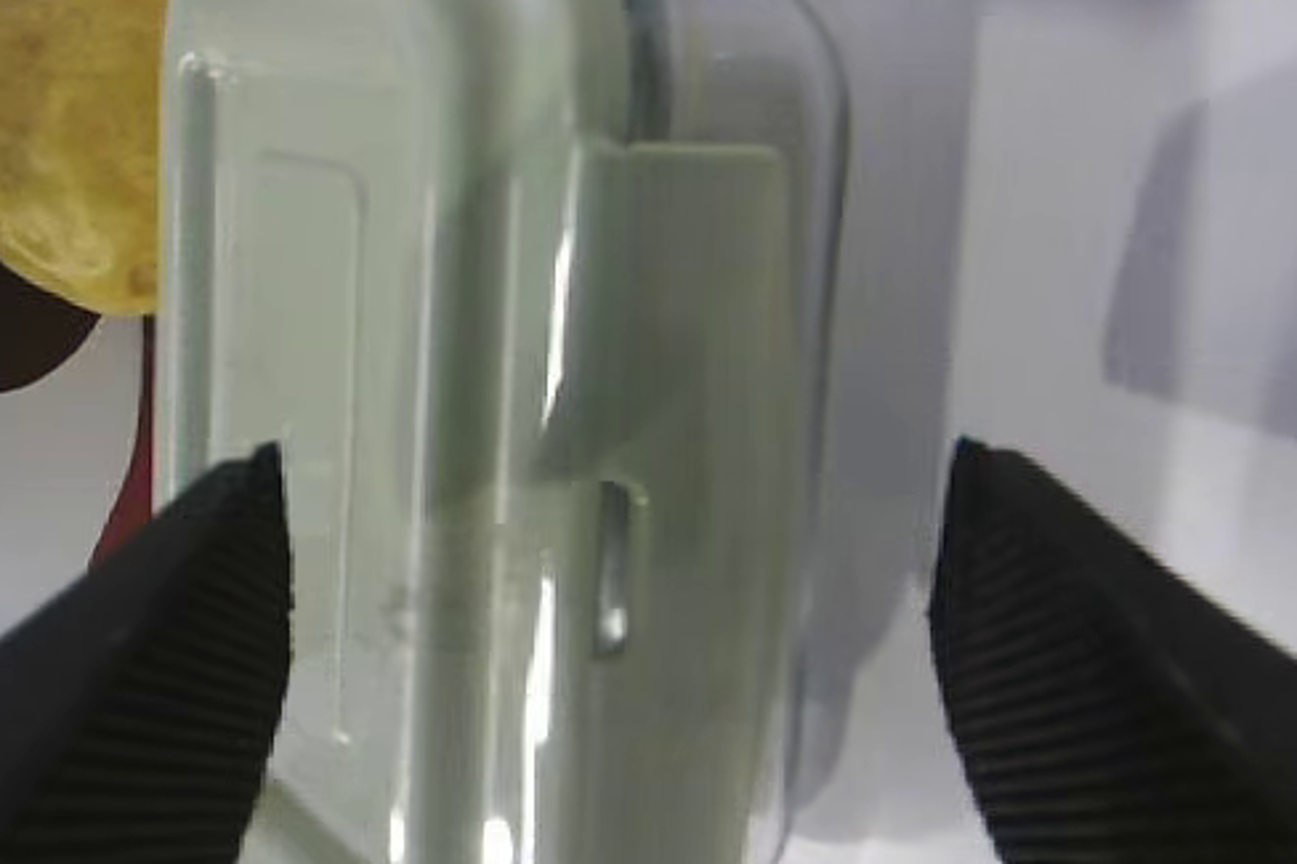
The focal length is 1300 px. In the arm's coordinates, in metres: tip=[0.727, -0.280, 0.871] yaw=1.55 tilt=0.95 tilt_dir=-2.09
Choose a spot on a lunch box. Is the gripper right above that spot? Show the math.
Lunch box: at (508, 392)
Where the gripper would land: (677, 521)
Error right in the picture ≈ -0.013 m
Error up in the picture ≈ 0.013 m
Picture right, in the arm's axes = (cos(yaw), sin(yaw)) = (cos(1.55), sin(1.55)) = (0.021, 1.000)
Picture up, in the arm's axes = (-sin(yaw), cos(yaw)) = (-1.000, 0.021)
Move = error right * picture right + error up * picture up = -0.013 * (0.021, 1.000) + 0.013 * (-1.000, 0.021) = (-0.013, -0.013) m
Goal = tip + move = (0.727, -0.280) + (-0.013, -0.013) = (0.714, -0.293) m
Length of the move = sqrt((-0.013)^2 + (-0.013)^2) = 0.018 m
Lined up (within 0.02 m)? 0.018 < 0.02, so yes
